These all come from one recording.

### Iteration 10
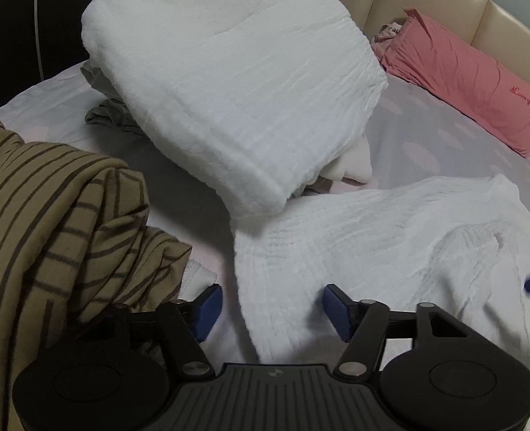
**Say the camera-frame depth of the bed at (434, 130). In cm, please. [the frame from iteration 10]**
49.2 centimetres


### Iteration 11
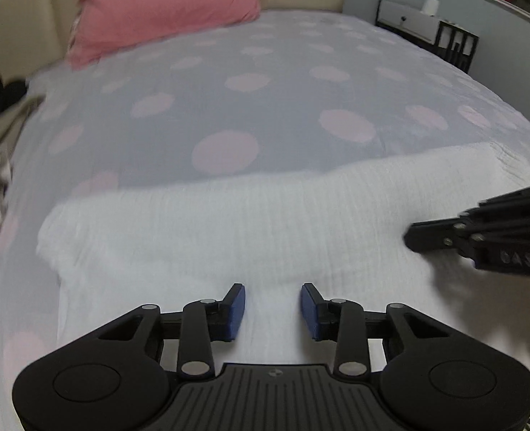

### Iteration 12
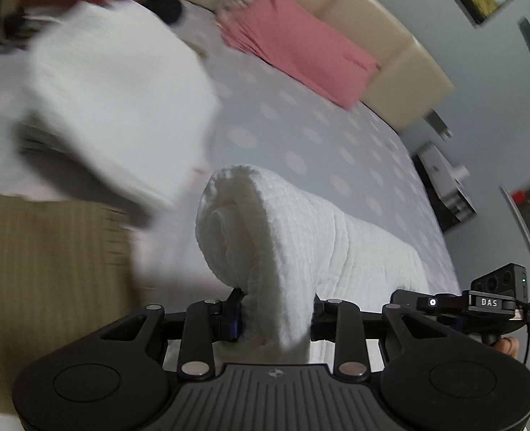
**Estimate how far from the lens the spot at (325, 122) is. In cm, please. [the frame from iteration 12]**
87.8 centimetres

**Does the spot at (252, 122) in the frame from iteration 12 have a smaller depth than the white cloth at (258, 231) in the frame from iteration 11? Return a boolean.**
false

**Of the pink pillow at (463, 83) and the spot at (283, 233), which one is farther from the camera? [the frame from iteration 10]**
the pink pillow at (463, 83)

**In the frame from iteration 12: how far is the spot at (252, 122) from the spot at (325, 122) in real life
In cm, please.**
36.0 centimetres

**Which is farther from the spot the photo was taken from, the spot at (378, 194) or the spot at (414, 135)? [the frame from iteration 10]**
the spot at (414, 135)

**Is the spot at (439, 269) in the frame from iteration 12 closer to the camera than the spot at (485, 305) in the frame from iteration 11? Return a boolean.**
false

